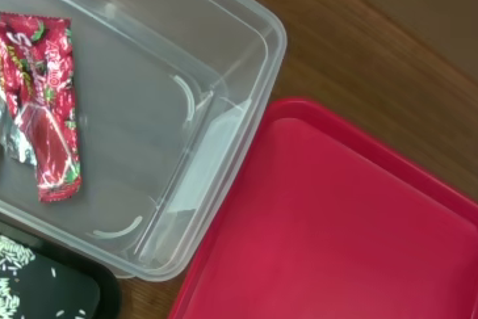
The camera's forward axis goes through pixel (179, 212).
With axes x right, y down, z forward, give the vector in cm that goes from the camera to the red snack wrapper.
(-10.0, -8.1, 30.8)
